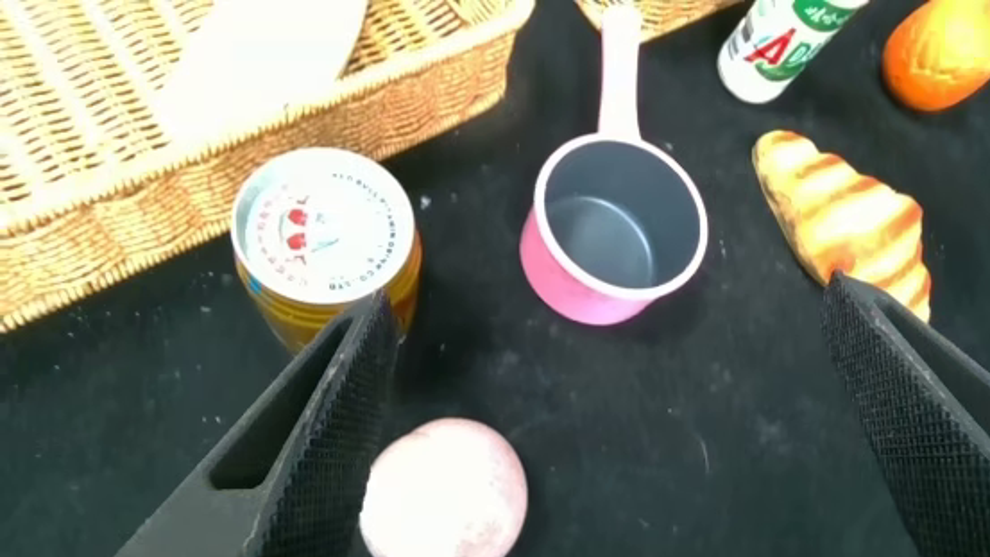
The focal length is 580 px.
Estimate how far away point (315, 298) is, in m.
0.193
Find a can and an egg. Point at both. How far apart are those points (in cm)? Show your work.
Can: pixel (324, 231), depth: about 20.3 cm
Egg: pixel (448, 493), depth: about 22.2 cm
Gap in the image plane: about 10.5 cm
Depth gap = 22.2 - 20.3 = 1.9 cm
Total distance = sqrt(gap in the image plane^2 + depth gap^2) = sqrt(10.5^2 + 1.9^2) = 10.7 cm
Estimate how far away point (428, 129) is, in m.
0.315
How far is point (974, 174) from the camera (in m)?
0.443
